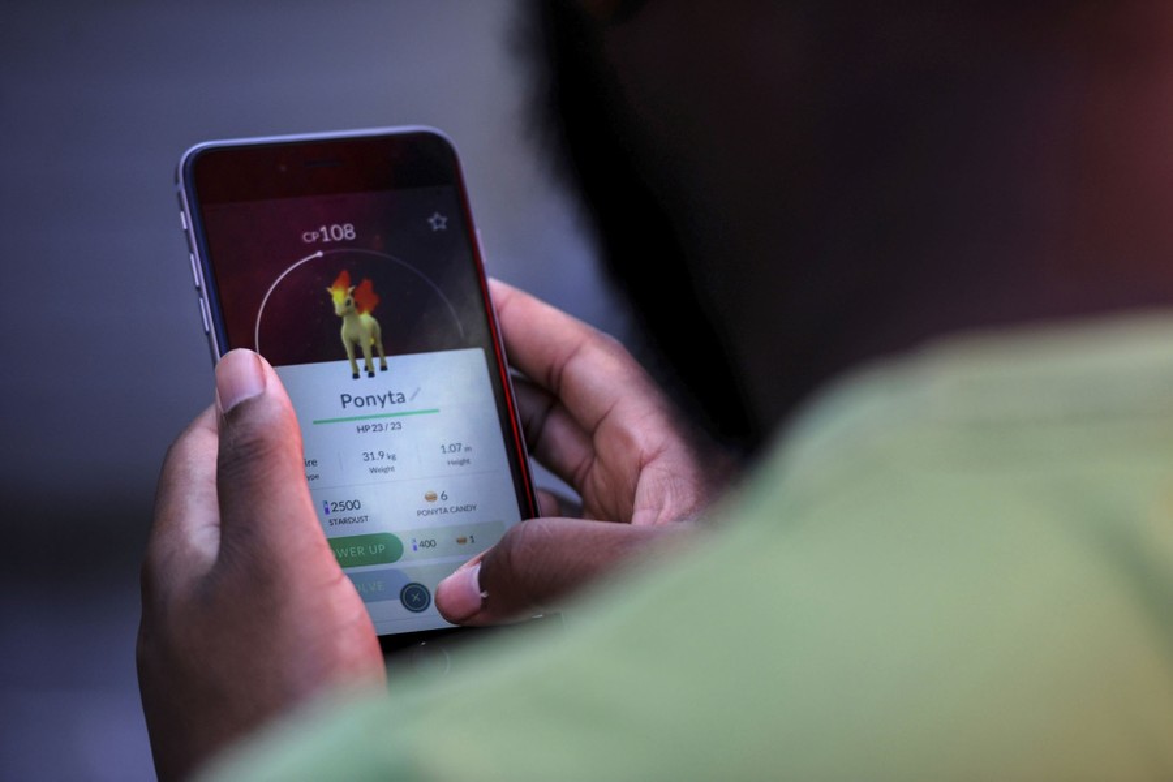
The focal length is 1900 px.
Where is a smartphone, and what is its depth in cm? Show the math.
Position in the image: (368, 347)
Endpoints: (289, 136), (450, 628)
Size in the image = √((450 − 289)² + (628 − 136)²) = 518 px
Actual size ≈ 12.6 cm
Distance = focal length × actual size / size in the image = 1900 × 12.6 / 518 = 46.2 cm
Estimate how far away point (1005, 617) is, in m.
0.252
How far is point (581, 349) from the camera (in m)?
0.490
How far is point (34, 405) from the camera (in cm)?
58.3
